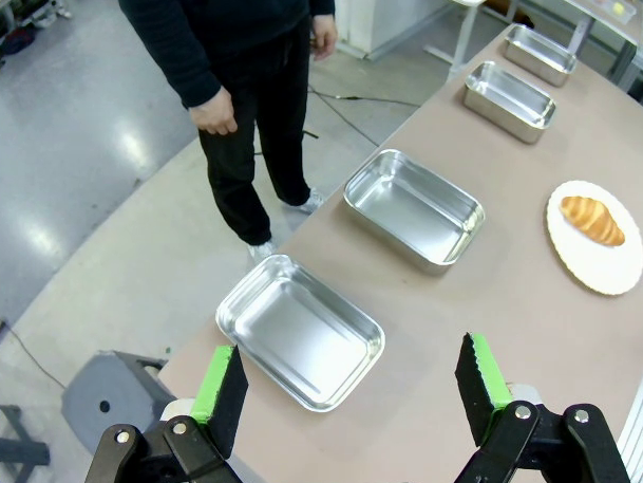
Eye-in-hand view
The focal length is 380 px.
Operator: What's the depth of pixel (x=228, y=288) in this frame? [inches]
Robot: 59 in
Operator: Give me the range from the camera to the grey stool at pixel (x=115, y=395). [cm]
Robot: 85 cm
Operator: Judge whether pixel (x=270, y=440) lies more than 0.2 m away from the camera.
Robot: yes
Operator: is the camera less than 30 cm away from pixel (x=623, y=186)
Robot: no
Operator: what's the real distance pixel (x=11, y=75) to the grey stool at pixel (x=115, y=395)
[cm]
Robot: 332 cm
